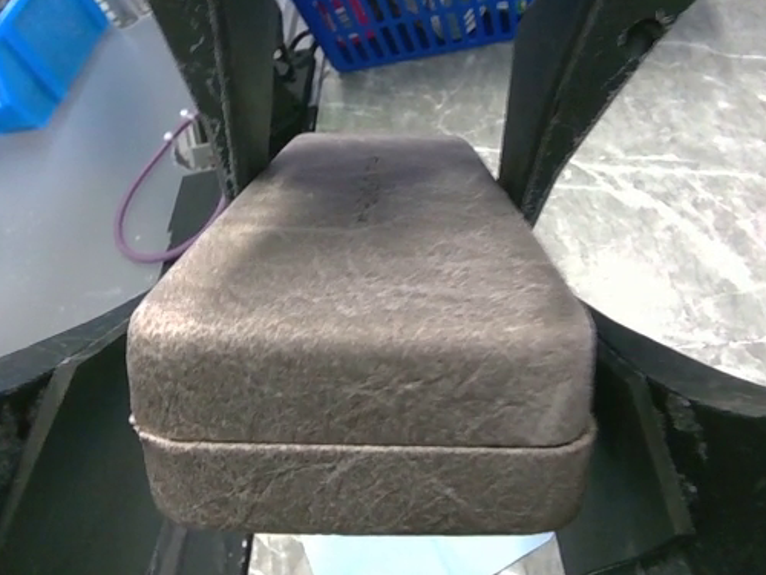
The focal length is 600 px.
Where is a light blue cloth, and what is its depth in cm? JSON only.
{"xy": [337, 558], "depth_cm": 34.0}
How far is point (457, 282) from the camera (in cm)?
9.0
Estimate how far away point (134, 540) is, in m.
0.106
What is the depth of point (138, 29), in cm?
77.6
